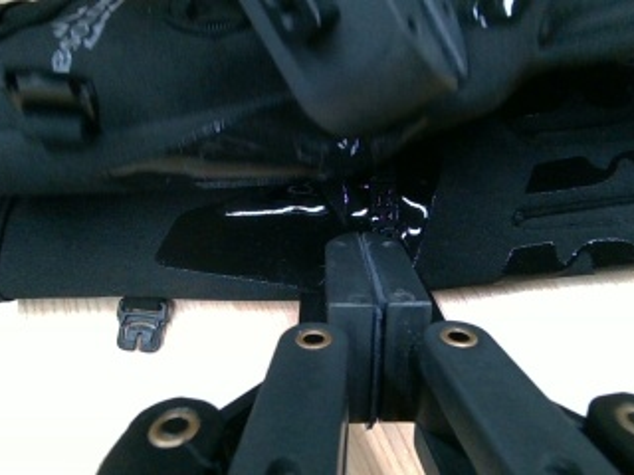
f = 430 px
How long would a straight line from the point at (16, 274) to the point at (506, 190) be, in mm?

I get 128 mm.

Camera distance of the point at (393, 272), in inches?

About 3.2 in.

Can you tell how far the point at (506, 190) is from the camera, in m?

0.104 m from the camera.

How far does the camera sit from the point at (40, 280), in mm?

Estimated at 117 mm.

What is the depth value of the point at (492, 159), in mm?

It's about 109 mm away.

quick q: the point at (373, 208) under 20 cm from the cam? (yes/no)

yes

